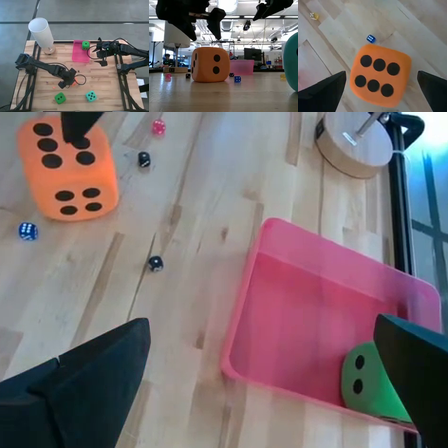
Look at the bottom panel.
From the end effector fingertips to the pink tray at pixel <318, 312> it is 319 millimeters.
